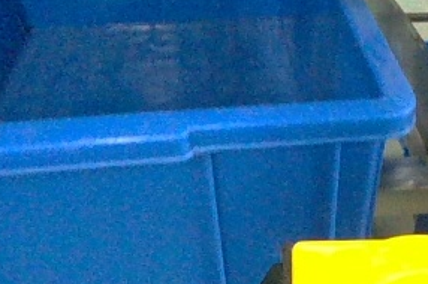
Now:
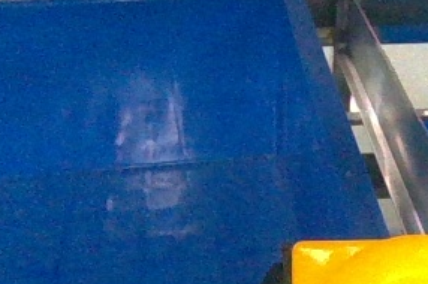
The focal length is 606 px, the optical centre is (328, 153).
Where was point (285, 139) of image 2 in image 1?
out of view
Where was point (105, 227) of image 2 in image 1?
[151, 53]
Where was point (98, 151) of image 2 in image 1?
[142, 8]
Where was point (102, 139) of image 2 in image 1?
out of view
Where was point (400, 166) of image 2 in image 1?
hidden
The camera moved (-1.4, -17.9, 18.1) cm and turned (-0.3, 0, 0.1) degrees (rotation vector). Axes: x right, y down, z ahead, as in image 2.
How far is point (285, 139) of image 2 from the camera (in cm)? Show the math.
Same point in image 1: out of view, so can't triangulate
Estimated depth ≈ 52.7 cm
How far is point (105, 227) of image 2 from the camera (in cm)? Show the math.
Same point in image 1: (151, 53)
Lens distortion: small
Without the rotation = (151, 53) rotated by (0.3, 0, -0.1) degrees = (151, 50)
Parallax in y = 50 - 227 = -177 px
Pixels from centre = 50 - 153 = -103 px
Depth = (focal length · move down - pixels from centre · move ahead) / parallax = (606 · (-17.9) - (-103) · 18.1) / (-177) = (-10847.4 - (-1864.3)) / (-177) = -8983.1 / (-177) = 50.8 cm
